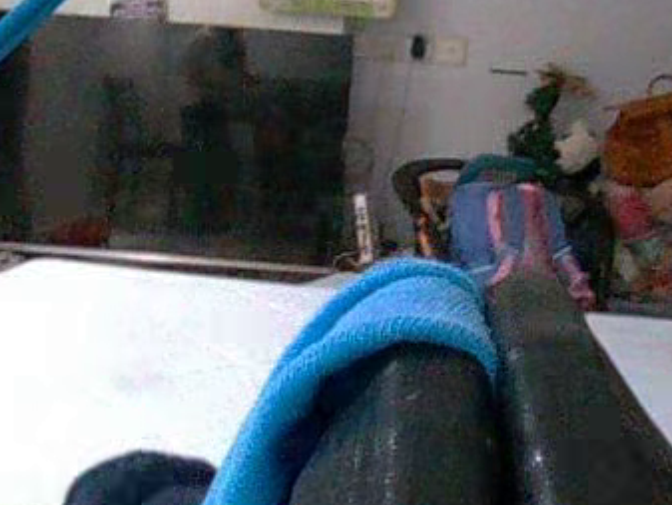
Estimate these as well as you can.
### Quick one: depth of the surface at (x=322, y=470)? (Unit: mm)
68mm.

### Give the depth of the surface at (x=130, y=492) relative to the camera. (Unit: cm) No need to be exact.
24cm.

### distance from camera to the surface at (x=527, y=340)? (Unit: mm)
77mm.

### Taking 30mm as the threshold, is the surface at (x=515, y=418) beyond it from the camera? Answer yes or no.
Yes.

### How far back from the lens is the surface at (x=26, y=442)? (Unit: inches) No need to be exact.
19in.

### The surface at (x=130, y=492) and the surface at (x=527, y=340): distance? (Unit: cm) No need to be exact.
19cm.

